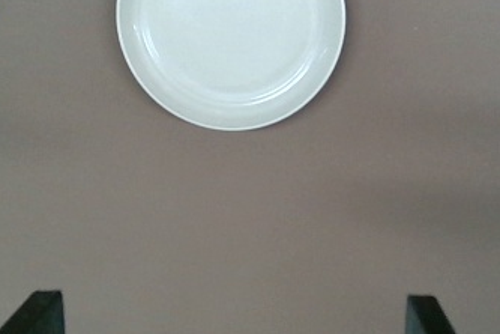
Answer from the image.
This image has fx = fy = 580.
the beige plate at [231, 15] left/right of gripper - left
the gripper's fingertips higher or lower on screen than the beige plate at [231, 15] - lower
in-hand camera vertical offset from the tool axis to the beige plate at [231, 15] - 8.9 centimeters up
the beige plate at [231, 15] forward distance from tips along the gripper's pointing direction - 37.1 centimeters
